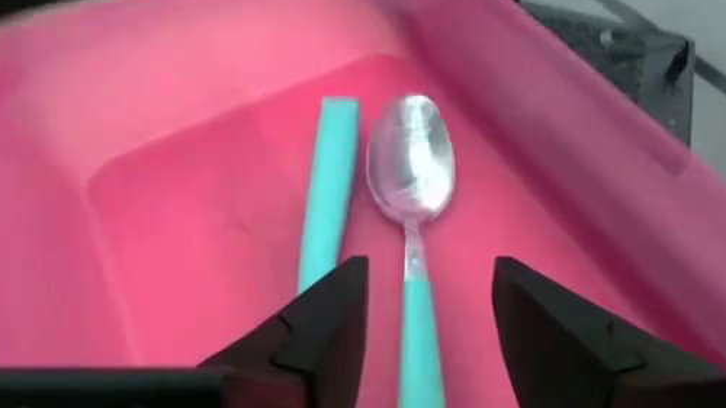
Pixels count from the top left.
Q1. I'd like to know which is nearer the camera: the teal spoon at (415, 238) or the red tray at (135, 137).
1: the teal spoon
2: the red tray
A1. 1: the teal spoon

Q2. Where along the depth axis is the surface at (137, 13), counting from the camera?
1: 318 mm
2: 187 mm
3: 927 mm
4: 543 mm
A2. 2: 187 mm

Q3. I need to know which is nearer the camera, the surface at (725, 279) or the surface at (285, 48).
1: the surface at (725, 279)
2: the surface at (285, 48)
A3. 1: the surface at (725, 279)

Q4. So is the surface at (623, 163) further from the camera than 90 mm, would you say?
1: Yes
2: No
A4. 1: Yes

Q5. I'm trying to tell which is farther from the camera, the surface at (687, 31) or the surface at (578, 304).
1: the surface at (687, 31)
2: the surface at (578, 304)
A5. 1: the surface at (687, 31)

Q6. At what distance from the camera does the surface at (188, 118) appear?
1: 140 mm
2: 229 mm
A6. 2: 229 mm

